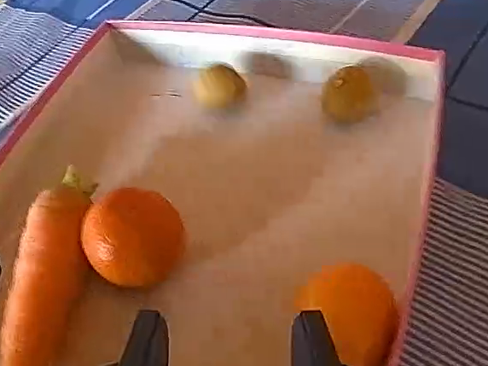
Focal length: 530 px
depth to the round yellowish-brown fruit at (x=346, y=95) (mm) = 230
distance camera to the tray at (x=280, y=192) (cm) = 22.5
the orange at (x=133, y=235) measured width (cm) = 3.9
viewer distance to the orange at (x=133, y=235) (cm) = 18.7
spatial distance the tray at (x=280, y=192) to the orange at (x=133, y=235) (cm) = 6.9
